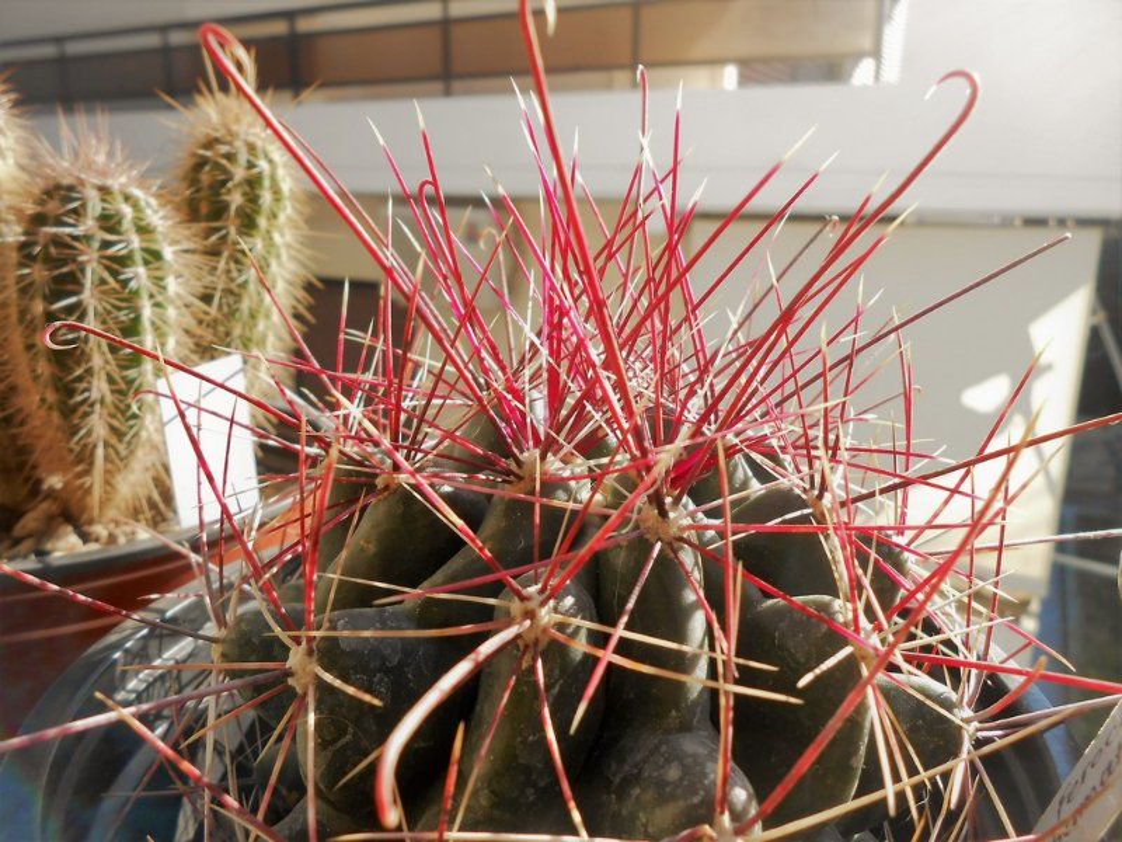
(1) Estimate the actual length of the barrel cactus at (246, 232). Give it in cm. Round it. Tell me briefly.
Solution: Looks like 12 centimeters.
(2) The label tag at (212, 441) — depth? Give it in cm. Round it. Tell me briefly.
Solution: 36 centimeters.
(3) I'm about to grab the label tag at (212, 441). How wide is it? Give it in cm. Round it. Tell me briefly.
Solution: I'd say 2 centimeters.
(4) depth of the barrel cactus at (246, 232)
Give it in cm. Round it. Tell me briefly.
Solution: About 46 centimeters from the camera.
